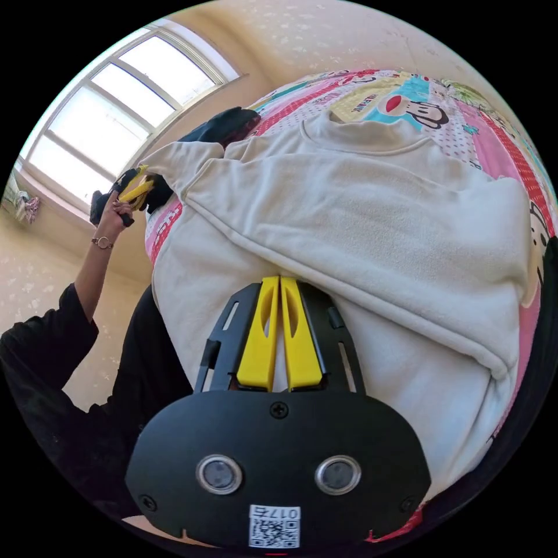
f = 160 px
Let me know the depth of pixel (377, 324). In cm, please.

8.9 centimetres

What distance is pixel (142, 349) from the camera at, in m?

0.238 metres

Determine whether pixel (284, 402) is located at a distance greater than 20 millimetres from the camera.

Yes

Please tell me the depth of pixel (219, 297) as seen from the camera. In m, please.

0.152 metres

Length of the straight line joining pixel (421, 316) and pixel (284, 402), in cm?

9.0 centimetres

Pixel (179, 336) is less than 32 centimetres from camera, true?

Yes

